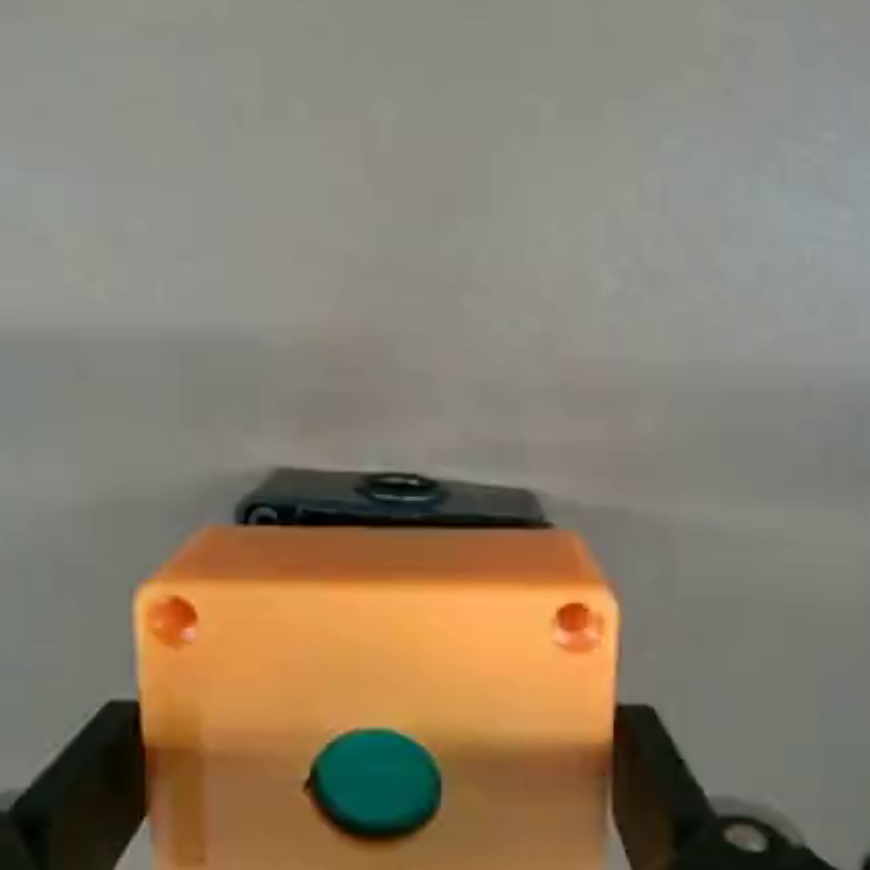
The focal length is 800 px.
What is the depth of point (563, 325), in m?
0.194
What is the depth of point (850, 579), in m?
0.205
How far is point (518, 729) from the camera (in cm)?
12.8
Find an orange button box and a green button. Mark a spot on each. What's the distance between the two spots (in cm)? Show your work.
Orange button box: pixel (374, 612), depth ≈ 12.6 cm
Green button: pixel (378, 782), depth ≈ 12.9 cm
Difference in the image plane ≈ 2.8 cm
Depth difference = 12.9 - 12.6 = 0.3 cm
Total distance = √(difference in the image plane² + depth difference²) = √(2.8² + 0.3²) = 2.8 cm
